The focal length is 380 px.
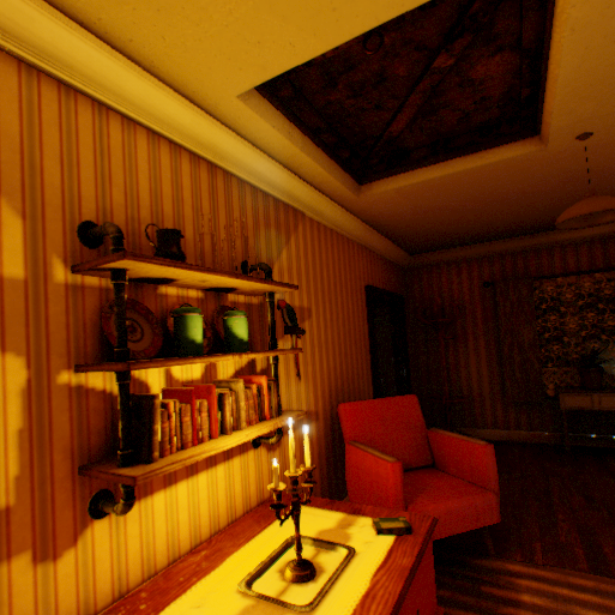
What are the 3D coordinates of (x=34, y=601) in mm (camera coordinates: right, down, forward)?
(-1029, 1106, 1329)

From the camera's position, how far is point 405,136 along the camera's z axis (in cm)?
336

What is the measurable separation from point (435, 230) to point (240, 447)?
4.29 meters

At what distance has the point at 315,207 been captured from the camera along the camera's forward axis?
381 centimetres

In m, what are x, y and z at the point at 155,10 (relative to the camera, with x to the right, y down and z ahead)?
(-0.65, -1.26, 1.66)

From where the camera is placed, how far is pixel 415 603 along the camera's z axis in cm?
188

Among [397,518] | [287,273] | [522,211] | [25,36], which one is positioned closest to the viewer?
[25,36]

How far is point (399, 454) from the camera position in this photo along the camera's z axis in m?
3.49

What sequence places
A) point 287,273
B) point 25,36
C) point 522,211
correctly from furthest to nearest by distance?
1. point 522,211
2. point 287,273
3. point 25,36

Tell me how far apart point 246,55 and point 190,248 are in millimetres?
1040

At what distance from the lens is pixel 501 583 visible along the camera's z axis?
102 inches

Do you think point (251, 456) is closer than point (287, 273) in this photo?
Yes

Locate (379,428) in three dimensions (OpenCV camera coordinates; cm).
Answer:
(65, 113, 354)

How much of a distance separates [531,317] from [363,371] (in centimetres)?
312

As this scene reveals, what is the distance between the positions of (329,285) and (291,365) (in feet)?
3.79

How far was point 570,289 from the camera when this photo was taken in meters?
6.05

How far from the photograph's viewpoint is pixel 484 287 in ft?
21.0

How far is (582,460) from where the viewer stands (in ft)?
16.8

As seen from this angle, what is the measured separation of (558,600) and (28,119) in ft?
12.7

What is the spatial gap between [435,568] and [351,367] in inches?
80.7

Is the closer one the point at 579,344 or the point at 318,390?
the point at 318,390

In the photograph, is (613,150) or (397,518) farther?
(613,150)

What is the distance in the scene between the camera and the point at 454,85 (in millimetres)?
2761
